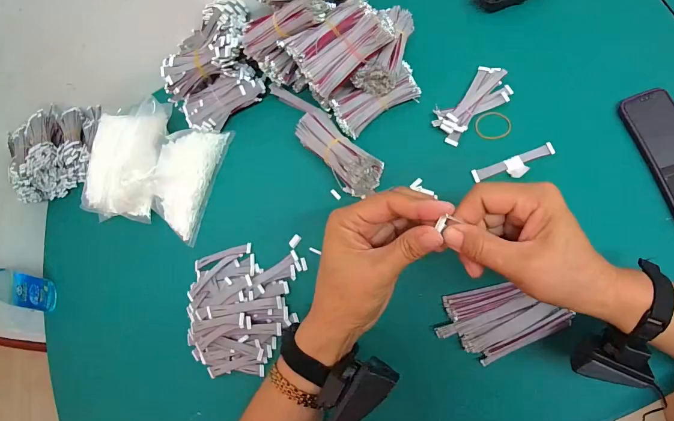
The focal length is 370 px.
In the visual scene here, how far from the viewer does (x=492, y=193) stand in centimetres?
21.4

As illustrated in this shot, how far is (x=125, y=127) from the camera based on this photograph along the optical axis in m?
0.430

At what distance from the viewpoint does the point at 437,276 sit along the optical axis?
335 millimetres

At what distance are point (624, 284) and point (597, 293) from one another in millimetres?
25

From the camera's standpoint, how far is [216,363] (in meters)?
0.389

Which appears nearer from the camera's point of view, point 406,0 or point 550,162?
point 550,162

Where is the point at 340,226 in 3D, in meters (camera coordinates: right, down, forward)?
(0.002, 0.011, 0.254)

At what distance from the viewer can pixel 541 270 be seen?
0.627ft

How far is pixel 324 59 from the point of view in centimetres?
34.5

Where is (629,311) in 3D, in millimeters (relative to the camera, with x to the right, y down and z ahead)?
(190, 73, 183)

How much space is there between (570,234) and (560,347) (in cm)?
15.1

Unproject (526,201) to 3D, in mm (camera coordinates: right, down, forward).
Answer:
(113, -5, 202)

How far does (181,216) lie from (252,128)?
14.6cm

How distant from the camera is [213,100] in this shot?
17.65 inches

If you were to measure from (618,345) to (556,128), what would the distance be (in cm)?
23.0

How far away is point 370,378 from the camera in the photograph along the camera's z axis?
0.245 metres

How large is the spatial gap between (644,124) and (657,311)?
221mm

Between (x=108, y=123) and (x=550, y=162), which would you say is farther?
(x=108, y=123)

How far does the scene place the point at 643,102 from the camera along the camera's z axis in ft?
0.935

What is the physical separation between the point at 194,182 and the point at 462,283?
1.107 ft
